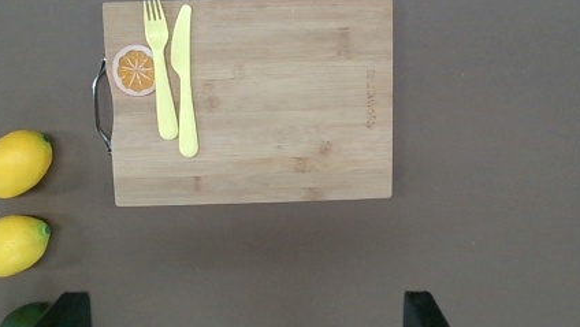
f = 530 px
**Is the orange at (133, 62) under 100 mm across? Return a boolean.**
true

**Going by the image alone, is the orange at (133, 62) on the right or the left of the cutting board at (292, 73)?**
left

